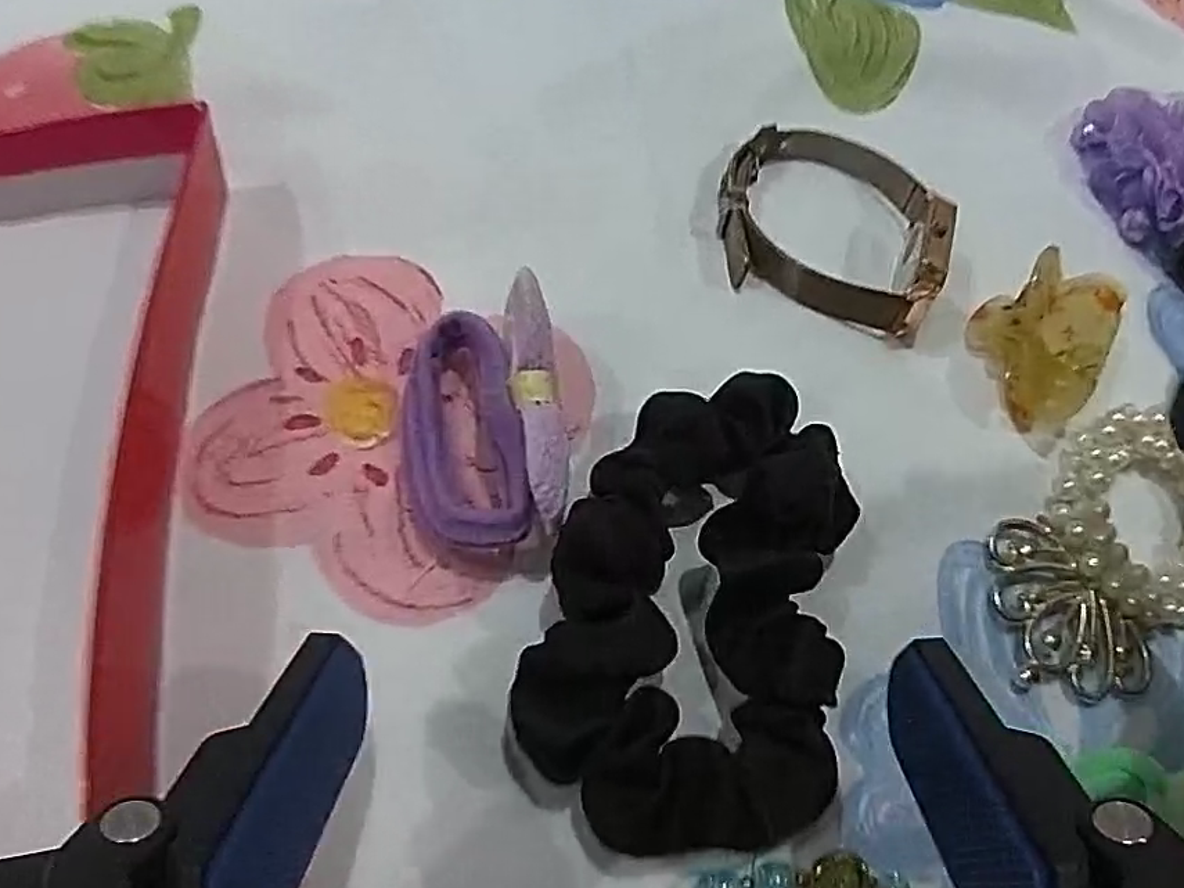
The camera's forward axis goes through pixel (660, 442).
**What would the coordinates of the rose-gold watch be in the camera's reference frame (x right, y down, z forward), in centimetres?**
(6.2, -2.7, 19.3)

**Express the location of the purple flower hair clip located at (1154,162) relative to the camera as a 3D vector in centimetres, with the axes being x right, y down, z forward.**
(17.8, -8.9, 23.9)

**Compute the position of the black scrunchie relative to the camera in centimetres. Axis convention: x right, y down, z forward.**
(-0.6, 4.6, 12.6)

